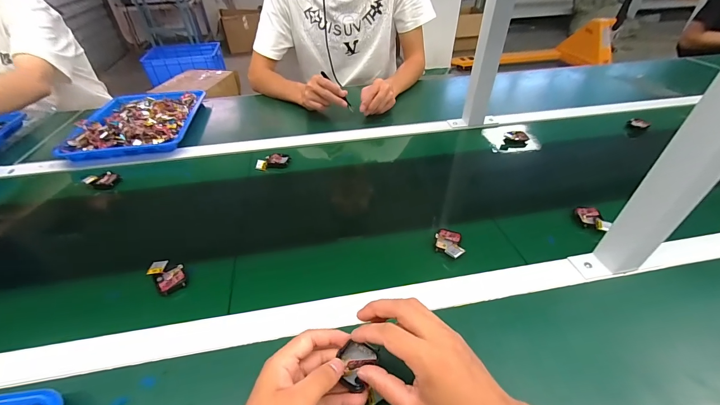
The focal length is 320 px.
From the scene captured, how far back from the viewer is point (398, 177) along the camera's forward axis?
4.303 ft

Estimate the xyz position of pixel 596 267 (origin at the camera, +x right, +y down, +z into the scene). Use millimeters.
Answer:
(323, 89, 431)

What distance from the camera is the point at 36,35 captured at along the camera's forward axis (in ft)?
2.51

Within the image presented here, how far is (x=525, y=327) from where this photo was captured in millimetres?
377

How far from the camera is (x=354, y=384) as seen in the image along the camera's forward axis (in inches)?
11.98

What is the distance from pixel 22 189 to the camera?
0.72 m

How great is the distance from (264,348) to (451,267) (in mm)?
273

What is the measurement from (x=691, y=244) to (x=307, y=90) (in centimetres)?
120.0

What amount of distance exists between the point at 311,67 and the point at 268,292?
73.6cm

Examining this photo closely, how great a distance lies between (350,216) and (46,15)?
1006 mm

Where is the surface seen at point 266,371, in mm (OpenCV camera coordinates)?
(-81, 146, 273)

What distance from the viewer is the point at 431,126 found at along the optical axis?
0.76 m

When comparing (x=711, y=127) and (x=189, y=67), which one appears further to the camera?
(x=189, y=67)

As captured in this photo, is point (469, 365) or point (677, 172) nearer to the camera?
point (469, 365)

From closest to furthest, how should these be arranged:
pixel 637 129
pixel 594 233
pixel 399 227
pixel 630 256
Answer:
pixel 630 256 → pixel 594 233 → pixel 637 129 → pixel 399 227

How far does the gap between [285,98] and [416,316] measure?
71.7 centimetres

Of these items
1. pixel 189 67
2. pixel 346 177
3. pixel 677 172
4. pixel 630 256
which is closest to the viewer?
pixel 677 172

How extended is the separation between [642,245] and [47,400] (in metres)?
0.66

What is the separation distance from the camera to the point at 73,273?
1418 mm

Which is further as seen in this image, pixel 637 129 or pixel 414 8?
pixel 414 8

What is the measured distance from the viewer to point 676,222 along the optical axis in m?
0.36

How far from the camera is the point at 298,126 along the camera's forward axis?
0.84 meters

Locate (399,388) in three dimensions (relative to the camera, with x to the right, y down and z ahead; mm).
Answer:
(35, 161, 273)
